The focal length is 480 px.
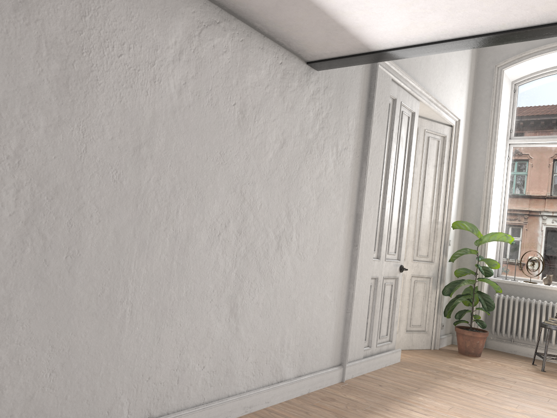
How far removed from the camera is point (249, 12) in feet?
9.22

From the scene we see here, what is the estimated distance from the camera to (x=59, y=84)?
2.08 m

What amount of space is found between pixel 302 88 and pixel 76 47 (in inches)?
68.5

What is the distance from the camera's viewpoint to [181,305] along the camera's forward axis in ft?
8.87

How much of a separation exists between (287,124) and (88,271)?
1.73m

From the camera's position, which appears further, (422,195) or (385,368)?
(422,195)

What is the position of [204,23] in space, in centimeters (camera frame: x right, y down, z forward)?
(-41, -107, 271)

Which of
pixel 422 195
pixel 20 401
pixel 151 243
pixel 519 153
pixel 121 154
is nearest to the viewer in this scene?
pixel 20 401

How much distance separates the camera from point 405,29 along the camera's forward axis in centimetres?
280

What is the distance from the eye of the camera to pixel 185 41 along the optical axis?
2.62m

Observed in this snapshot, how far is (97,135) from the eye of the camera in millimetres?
2237

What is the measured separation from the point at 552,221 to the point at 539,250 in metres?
0.41

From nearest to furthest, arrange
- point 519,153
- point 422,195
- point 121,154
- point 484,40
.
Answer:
point 121,154 → point 484,40 → point 422,195 → point 519,153

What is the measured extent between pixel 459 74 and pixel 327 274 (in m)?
3.75

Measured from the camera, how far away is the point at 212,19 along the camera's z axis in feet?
9.06

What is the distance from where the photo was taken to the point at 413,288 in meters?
5.85

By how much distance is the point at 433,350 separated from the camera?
235 inches

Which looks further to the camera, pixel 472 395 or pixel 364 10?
pixel 472 395

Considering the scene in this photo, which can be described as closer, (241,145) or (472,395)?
(241,145)

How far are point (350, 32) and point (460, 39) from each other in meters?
0.64

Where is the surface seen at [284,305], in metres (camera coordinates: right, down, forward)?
(0.05, 0.66, 3.48)

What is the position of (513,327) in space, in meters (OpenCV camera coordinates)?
(3.01, 1.47, 6.19)

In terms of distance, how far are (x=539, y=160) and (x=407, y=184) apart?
265cm
